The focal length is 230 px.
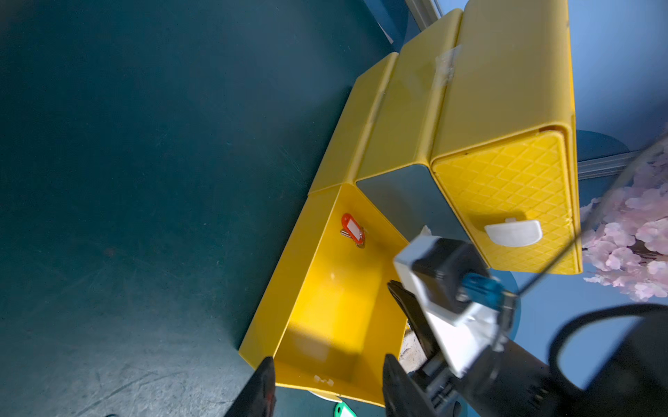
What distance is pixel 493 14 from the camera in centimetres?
18.8

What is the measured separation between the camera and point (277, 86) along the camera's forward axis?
257 mm

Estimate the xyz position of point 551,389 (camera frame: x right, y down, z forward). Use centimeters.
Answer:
(14.3, 10.2, 15.0)

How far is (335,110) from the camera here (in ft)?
1.037

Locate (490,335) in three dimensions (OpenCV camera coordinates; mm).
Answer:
(113, 76, 164)

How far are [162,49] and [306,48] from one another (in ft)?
0.523

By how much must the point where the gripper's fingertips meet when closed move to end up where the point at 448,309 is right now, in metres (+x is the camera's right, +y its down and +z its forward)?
(0.066, -0.004, 0.037)

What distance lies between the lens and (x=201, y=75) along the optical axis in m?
0.207

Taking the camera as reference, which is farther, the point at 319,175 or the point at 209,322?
the point at 319,175

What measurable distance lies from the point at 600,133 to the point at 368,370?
728mm

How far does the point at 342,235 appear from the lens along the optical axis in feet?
1.004

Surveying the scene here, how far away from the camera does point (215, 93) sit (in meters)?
0.213

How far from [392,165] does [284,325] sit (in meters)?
0.147

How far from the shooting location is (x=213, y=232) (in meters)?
0.207

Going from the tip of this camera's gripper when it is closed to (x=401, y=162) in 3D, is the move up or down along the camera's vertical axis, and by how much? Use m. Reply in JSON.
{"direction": "up", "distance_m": 0.092}

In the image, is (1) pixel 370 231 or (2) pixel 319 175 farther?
(1) pixel 370 231

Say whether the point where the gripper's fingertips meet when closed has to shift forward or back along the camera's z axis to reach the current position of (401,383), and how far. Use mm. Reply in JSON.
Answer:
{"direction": "back", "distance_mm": 20}

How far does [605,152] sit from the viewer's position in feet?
1.876

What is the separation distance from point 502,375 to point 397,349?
15.3 centimetres

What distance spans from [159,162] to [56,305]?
0.348 ft

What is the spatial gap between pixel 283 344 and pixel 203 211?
147mm

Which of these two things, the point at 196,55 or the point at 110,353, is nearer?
the point at 110,353

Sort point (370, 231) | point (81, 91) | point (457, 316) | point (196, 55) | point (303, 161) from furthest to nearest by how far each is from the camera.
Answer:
point (370, 231) → point (303, 161) → point (196, 55) → point (81, 91) → point (457, 316)

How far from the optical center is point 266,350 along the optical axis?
18.8 centimetres

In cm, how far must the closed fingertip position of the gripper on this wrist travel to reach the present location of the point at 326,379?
19.5

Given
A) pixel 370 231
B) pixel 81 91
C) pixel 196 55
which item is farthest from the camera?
pixel 370 231

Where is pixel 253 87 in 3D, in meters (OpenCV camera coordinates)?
(-0.079, -0.127, 0.238)
